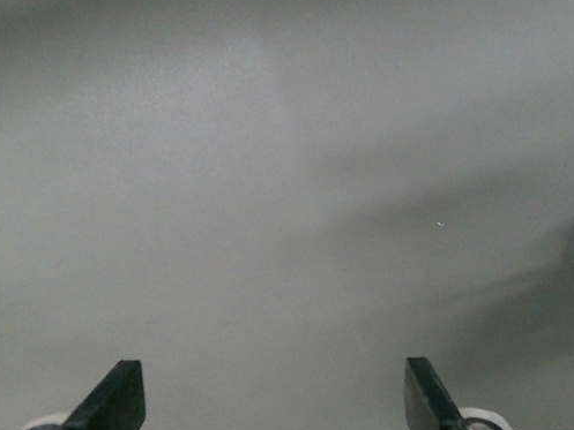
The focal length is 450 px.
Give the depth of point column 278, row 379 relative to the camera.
588 millimeters.
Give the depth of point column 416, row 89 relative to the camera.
493 millimeters.
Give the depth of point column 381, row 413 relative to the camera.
599 millimeters.
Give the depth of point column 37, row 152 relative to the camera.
520 millimeters.
